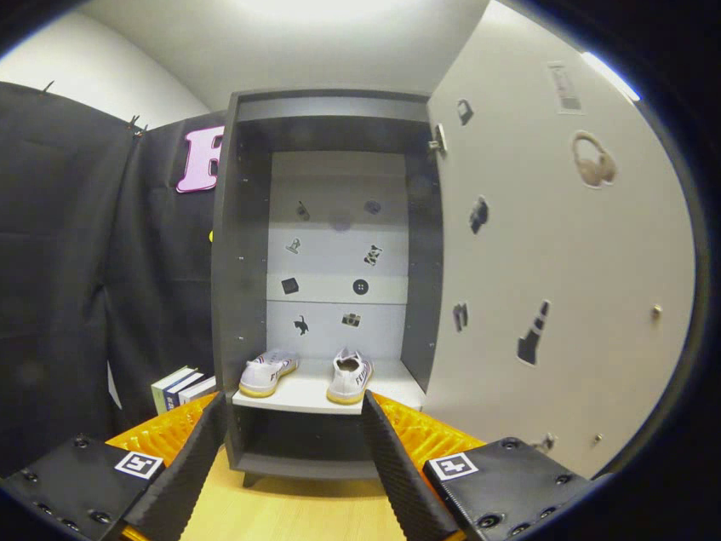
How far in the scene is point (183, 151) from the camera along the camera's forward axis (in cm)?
79.3

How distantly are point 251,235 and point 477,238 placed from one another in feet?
1.35

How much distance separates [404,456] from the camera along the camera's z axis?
3.17 inches

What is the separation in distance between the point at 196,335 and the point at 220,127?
34.18 inches

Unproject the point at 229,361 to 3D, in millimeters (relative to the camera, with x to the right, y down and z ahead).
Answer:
(-204, 167, 386)

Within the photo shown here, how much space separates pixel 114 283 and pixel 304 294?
730 mm

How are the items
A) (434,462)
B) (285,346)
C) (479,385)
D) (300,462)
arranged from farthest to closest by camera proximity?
1. (285,346)
2. (300,462)
3. (479,385)
4. (434,462)

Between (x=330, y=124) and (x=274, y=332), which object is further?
(x=274, y=332)

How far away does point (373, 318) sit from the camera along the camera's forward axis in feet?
2.18

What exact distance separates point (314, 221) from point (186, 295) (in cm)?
48.3

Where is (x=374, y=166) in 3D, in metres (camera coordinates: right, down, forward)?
(0.047, -0.314, 0.697)

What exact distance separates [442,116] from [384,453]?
19.42 inches

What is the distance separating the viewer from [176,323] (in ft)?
2.39

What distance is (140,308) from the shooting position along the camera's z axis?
71.1cm

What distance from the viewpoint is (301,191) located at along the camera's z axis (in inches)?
26.59

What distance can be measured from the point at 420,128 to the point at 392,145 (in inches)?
4.95

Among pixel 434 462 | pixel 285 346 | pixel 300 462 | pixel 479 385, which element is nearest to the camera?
pixel 434 462

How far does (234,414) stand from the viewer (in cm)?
38.4

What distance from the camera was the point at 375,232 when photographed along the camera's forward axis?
68.3 cm

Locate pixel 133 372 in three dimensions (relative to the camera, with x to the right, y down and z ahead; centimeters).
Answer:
(-79.0, 41.8, 68.4)

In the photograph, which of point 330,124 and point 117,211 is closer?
point 330,124

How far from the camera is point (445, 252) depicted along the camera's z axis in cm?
41.9

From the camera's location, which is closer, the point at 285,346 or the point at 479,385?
the point at 479,385
